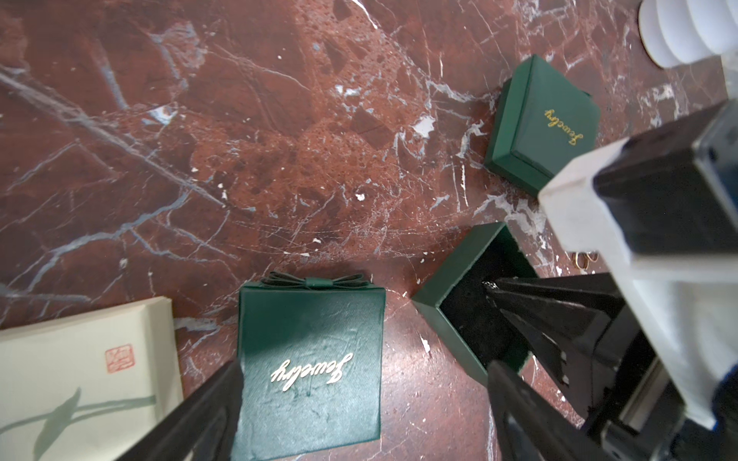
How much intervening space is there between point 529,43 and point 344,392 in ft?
1.09

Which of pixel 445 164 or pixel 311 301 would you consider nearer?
pixel 311 301

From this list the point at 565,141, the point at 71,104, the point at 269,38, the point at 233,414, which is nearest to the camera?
the point at 233,414

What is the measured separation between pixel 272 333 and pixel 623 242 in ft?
0.50

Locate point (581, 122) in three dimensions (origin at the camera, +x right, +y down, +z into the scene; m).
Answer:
(0.179, -0.084, 0.215)

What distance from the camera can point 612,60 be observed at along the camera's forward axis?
11.90 inches

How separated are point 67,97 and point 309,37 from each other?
0.454 feet

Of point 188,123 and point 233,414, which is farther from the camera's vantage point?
point 188,123

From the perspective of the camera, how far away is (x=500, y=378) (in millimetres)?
82

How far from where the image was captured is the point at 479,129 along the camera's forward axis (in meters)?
0.23

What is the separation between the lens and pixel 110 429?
101 millimetres

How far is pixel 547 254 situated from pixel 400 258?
0.15 m

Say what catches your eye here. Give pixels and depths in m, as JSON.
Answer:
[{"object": "red-brown veined marble table", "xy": [239, 160], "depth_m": 0.159}]

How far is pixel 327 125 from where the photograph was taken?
0.18 metres

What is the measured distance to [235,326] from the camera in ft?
0.50

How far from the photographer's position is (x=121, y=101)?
0.14 m

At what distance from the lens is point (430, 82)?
211 mm

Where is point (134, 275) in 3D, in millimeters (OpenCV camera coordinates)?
(-124, 23, 138)
